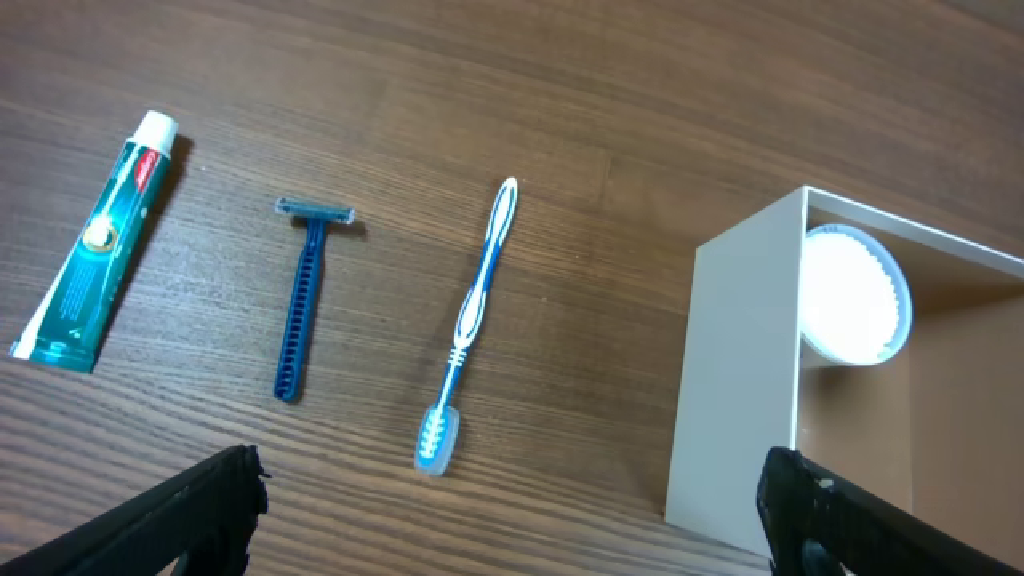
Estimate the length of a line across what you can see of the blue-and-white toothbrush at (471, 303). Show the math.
Real size ≈ 18.5 cm
Edge pixels: (427, 474), (502, 183)
Apparent size = √((502 − 427)² + (474 − 183)²) = 301 px
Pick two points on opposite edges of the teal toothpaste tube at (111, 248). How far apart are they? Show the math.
Real size ≈ 13.6 cm
Edge pixels: (48, 363), (175, 136)
Apparent size = √((175 − 48)² + (363 − 136)²) = 260 px
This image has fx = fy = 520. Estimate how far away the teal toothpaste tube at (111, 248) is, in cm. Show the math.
Distance = focal length × real size / apparent size = 520 × 13.6 / 260 = 27.2 cm
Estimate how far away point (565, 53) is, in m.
0.39
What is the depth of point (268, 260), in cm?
30.0
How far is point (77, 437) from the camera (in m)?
0.26
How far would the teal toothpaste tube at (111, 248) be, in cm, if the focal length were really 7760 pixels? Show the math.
Distance = focal length × real size / apparent size = 7760 × 13.6 / 260 = 405.9 cm
